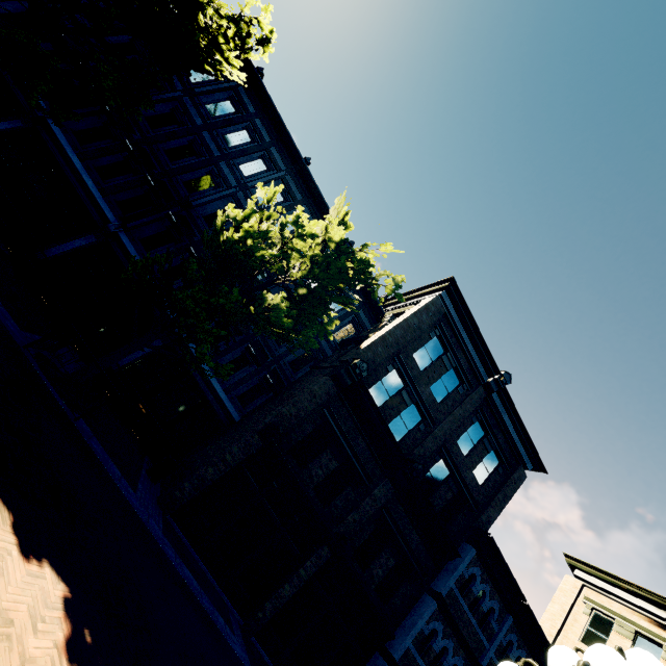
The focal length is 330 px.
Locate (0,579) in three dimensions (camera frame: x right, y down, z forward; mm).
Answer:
(-3350, 2480, 3355)

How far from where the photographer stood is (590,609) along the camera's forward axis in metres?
17.5

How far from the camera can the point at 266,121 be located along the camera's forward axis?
58.4 ft

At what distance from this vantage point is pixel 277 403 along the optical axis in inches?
574

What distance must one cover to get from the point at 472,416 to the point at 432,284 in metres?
7.04

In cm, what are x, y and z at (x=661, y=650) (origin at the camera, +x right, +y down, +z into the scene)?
(1487, 1439, 1508)

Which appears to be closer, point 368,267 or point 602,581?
point 368,267

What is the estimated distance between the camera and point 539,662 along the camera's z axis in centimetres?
1596

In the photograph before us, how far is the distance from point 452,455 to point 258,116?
19.8 m

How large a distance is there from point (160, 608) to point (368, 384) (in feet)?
31.8

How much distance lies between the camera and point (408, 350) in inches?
604

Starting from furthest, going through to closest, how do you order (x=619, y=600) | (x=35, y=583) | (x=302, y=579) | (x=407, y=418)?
(x=619, y=600) > (x=407, y=418) > (x=302, y=579) > (x=35, y=583)

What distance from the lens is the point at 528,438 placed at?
1761 centimetres

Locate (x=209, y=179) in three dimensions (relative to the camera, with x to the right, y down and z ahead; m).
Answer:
(-6.05, -7.53, 16.33)

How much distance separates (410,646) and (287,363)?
1254 cm

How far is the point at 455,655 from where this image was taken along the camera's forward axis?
13906 mm

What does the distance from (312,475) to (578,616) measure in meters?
17.4

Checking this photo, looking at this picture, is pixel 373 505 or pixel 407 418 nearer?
pixel 373 505

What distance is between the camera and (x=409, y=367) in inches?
601

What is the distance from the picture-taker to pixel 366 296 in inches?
757

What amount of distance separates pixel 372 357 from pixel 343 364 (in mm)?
1283

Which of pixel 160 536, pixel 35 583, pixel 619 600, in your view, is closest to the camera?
pixel 35 583

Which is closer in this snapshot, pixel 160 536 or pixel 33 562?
pixel 33 562
